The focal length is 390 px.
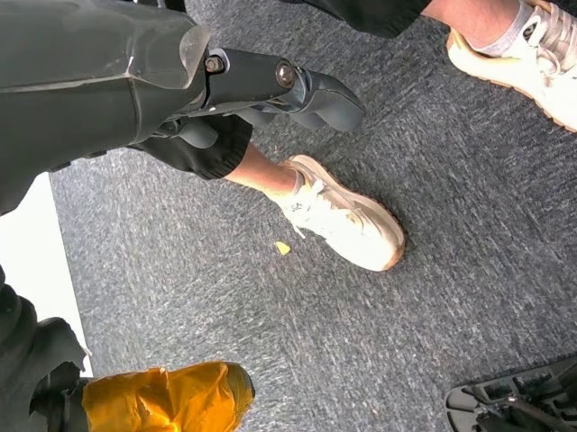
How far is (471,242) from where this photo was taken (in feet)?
1.625

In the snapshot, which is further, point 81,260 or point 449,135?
point 81,260

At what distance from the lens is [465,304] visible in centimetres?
49.7

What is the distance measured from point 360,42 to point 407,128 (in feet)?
0.516

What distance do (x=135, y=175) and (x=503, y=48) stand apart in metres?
0.803

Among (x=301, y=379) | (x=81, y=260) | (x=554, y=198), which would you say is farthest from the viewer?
(x=81, y=260)

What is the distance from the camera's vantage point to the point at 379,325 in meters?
0.561

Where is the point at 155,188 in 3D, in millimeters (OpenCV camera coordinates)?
(-311, -64, 887)

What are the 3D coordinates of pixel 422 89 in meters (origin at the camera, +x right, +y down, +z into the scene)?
(0.179, -0.171, 0.535)

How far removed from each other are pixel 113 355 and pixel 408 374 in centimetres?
77.7

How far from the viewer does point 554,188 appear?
1.473 feet

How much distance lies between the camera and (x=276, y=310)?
2.195 ft

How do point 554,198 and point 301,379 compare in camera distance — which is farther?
point 301,379

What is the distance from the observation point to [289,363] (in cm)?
64.9

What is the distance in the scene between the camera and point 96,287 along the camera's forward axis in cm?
103.5

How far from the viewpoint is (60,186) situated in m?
1.178

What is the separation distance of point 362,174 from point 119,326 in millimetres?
746

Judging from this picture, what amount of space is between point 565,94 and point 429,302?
0.278 meters

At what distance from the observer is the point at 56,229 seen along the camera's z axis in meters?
1.174

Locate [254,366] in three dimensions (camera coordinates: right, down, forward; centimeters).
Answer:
(-6.2, 27.1, 69.6)

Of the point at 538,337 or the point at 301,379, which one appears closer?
the point at 538,337

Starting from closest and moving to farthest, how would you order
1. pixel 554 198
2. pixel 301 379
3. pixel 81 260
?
pixel 554 198, pixel 301 379, pixel 81 260

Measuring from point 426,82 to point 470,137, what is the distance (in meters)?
0.096
